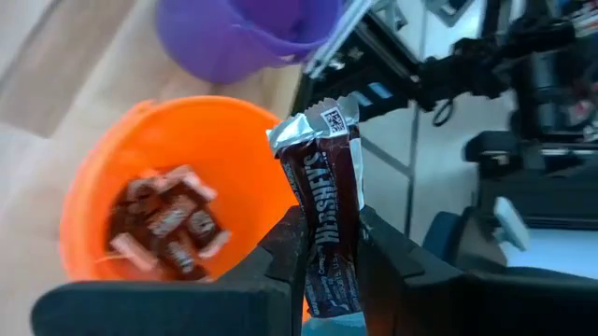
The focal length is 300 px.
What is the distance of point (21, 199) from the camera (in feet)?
0.65

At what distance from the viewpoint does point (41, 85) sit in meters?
0.22

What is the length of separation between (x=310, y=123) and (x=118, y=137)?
10.8 centimetres

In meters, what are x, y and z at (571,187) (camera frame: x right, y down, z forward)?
(2.164, 0.132, 2.395)

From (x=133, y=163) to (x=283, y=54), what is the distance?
131 mm

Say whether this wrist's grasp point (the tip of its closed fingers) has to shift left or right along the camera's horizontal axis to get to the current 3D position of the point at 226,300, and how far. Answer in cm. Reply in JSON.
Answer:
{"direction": "left", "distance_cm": 1.9}

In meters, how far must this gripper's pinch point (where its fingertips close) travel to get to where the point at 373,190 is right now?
1.80

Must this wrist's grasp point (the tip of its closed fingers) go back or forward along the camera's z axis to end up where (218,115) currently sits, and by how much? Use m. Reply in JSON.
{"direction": "forward", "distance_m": 0.082}

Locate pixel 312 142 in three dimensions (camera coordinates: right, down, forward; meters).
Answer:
(0.003, -0.008, 0.087)

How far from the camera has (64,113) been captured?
0.22m

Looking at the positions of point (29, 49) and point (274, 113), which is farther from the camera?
point (274, 113)

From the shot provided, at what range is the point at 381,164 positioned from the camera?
1.97 metres

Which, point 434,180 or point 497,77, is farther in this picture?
point 434,180

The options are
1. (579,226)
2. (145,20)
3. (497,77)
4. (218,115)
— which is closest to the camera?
(218,115)

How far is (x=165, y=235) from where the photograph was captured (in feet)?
0.72

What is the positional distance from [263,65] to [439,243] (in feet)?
3.69

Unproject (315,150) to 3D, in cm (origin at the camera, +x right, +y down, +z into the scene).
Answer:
(0.4, -0.6, 8.8)

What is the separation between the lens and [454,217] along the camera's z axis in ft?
3.98

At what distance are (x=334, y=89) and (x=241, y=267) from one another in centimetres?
52.8

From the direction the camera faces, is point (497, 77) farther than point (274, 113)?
Yes

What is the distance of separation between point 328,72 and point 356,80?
59 millimetres

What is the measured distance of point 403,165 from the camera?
2137 mm

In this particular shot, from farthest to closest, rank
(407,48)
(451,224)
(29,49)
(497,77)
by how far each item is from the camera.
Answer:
(451,224) → (407,48) → (497,77) → (29,49)

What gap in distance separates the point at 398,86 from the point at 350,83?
82mm

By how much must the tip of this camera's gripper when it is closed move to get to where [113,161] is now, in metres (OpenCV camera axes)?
(-0.109, -0.024, 0.049)

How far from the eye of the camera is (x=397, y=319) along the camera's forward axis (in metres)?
0.06

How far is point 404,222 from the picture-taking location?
6.638ft
